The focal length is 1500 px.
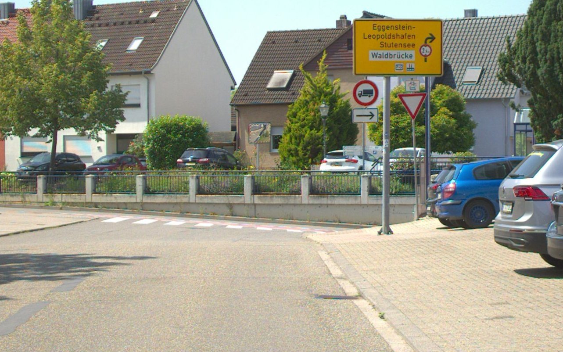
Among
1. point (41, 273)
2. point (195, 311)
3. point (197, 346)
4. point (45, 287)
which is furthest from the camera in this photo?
point (41, 273)

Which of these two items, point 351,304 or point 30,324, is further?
point 351,304

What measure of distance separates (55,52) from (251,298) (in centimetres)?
5380

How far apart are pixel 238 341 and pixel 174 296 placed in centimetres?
409

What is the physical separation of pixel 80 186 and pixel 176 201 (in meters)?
5.45

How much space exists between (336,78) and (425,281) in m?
61.0

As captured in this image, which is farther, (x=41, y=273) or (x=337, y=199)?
(x=337, y=199)

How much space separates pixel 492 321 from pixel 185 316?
116 inches

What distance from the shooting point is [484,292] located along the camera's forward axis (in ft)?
54.6

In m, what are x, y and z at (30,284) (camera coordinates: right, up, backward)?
(-3.09, -1.32, -18.63)

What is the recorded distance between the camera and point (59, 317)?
47.5 ft

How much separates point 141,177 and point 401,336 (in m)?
53.0

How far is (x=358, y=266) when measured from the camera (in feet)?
69.2

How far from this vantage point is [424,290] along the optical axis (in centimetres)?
1719

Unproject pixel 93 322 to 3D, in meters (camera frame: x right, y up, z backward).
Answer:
(-1.73, -1.34, -13.87)

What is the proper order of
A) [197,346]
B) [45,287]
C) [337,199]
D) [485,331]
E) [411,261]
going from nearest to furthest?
[197,346] → [485,331] → [45,287] → [411,261] → [337,199]

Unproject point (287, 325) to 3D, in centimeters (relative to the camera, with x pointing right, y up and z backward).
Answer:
(6, -136, -1378)

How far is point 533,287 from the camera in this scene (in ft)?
55.5

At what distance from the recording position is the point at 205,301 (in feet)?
52.5

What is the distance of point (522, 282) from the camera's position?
17.6 meters

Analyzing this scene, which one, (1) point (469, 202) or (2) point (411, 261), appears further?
(1) point (469, 202)

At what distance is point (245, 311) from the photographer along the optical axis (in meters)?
15.1

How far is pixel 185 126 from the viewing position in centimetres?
7875
